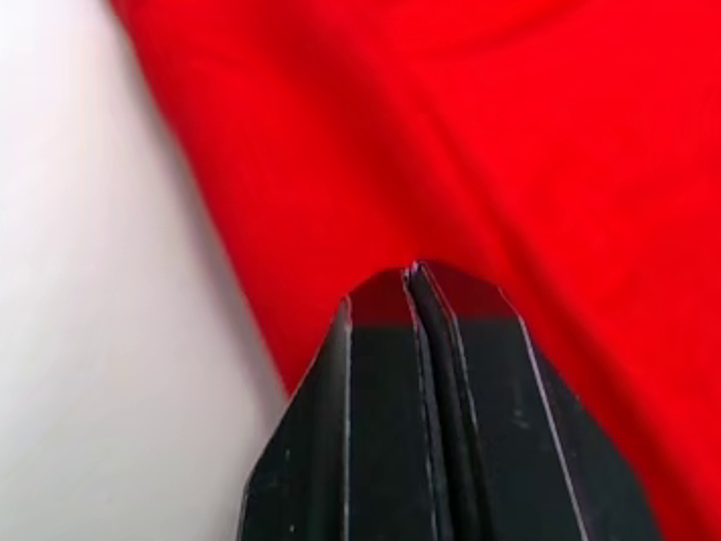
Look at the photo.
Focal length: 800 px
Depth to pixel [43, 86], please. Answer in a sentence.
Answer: Measured from the camera, pixel [43, 86] is 148 mm away.
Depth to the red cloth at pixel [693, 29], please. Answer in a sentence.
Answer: Measured from the camera, the red cloth at pixel [693, 29] is 150 mm away.
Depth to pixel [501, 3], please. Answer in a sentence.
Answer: Measured from the camera, pixel [501, 3] is 148 mm away.
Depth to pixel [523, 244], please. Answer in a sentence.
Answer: Measured from the camera, pixel [523, 244] is 112 mm away.
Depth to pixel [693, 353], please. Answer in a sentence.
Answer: Measured from the camera, pixel [693, 353] is 105 mm away.
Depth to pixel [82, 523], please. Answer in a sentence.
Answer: Measured from the camera, pixel [82, 523] is 106 mm away.
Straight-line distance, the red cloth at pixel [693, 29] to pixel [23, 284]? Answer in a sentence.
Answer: The red cloth at pixel [693, 29] and pixel [23, 284] sit about 130 mm from each other.
